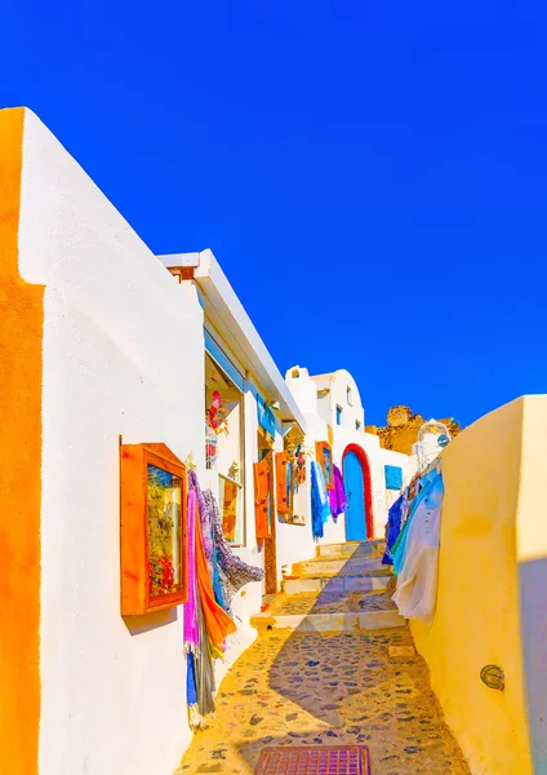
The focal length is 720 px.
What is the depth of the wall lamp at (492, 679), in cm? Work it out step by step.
Edges: (492, 664), (492, 690)
Actual span ≈ 13.4 cm
Span in pixels = 690 - 664 = 26 px
Distance from the camera = focal length · actual span / span in pixels = 720 · 13.4 / 26 = 371.1 cm
